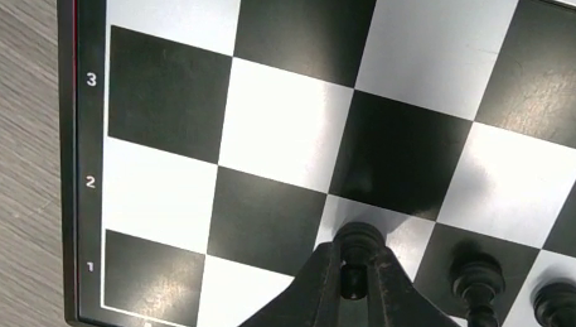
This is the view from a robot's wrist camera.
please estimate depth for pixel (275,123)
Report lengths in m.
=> Roughly 0.147 metres from the viewpoint.
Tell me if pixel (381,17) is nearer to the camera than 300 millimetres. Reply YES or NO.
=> YES.
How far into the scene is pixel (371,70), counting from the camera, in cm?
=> Close to 13.5 centimetres.
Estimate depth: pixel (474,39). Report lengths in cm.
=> Close to 12.6 centimetres.
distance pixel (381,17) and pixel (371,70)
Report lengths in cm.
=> 1.3 centimetres
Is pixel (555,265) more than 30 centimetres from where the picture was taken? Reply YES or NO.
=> NO.
